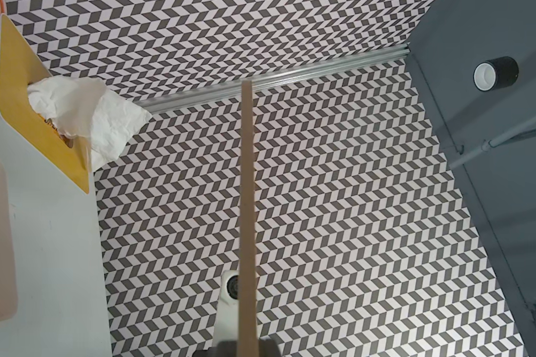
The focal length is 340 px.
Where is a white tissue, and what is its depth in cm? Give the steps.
Location: (82, 106)
Endpoints: (61, 133), (107, 88)
Size in pixels = sqrt((107 - 61)**2 + (133 - 88)**2) = 64 px
Real size ~ 8.5 cm
Depth = focal length * real size / size in pixels = 340 * 8.5 / 64 = 45.2 cm
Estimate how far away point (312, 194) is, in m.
0.912
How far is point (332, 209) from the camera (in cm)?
90.3
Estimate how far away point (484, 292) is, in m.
0.874
